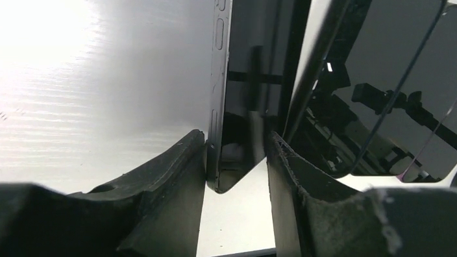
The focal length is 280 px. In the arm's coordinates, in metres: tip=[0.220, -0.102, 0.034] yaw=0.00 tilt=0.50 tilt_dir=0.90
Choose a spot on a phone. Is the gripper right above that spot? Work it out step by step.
Phone: pixel (387, 5)
Spot straight below the gripper: (236, 135)
Offset right in the picture: about 0.099 m
Offset up in the picture: about 0.058 m
Picture right, in the arm's axes = (cos(yaw), sin(yaw)) = (cos(0.00), sin(0.00)) = (1.000, 0.000)
Picture up, in the arm's axes = (-sin(yaw), cos(yaw)) = (0.000, 1.000)
Move = offset right * picture right + offset up * picture up = 0.099 * (1.000, 0.000) + 0.058 * (0.000, 1.000) = (0.099, 0.058) m
Goal = tip + move = (0.220, -0.102) + (0.099, 0.058) = (0.319, -0.044) m
Distance to move = sqrt(0.099^2 + 0.058^2) = 0.115 m
Lined up (within 0.02 m)? 0.115 >= 0.02, so no
